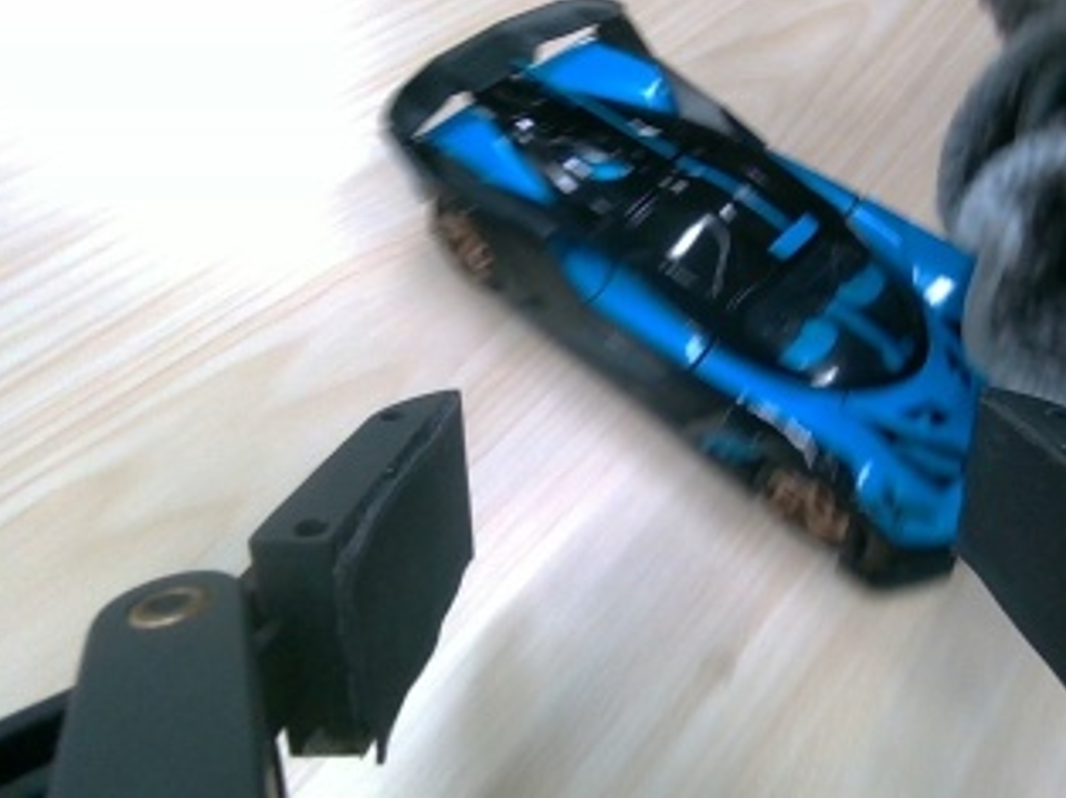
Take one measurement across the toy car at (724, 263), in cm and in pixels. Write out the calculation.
Actual size ≈ 5.9 cm
Opposite edges: (626, 390), (799, 168)
Size in the image = √((799 - 626)² + (390 - 168)²) = 281 px
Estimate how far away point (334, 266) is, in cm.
16.9
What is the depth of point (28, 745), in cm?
5.6
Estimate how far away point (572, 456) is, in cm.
14.8
